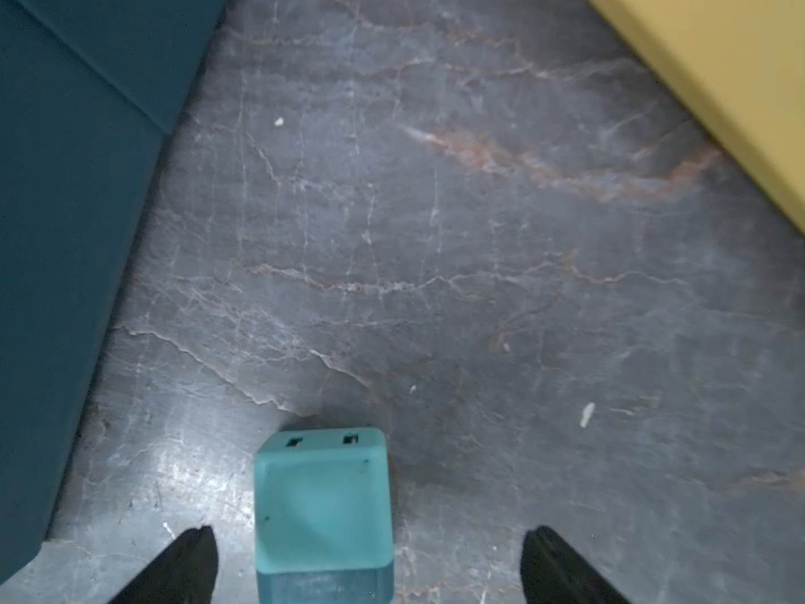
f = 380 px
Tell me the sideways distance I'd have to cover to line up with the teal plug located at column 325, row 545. 0.013 m to the left.
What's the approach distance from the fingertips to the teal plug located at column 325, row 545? 0.010 m.
